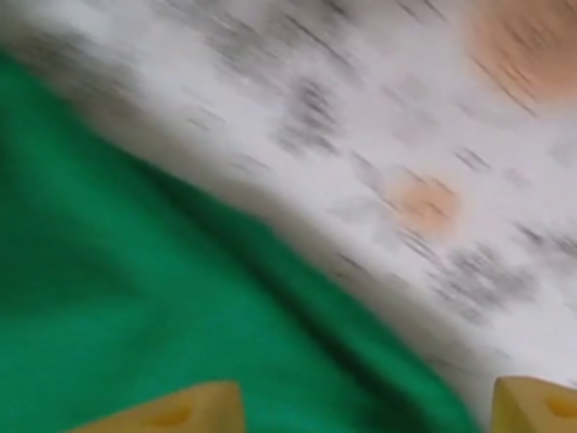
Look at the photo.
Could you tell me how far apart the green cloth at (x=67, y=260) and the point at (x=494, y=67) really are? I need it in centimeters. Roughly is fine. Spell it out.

Eleven centimetres

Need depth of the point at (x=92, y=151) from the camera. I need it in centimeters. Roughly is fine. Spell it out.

Fifteen centimetres

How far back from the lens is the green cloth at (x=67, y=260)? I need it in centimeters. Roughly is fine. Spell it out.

Sixteen centimetres

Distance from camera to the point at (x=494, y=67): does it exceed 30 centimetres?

No

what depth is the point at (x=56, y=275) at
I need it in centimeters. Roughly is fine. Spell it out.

Sixteen centimetres

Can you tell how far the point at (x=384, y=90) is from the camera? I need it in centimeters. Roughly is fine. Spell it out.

Fifteen centimetres

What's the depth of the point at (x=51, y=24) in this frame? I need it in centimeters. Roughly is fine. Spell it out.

Sixteen centimetres

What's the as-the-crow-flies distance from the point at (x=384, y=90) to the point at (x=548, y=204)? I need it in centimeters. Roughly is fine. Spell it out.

Five centimetres

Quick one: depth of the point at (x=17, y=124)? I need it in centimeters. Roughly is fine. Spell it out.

Fifteen centimetres

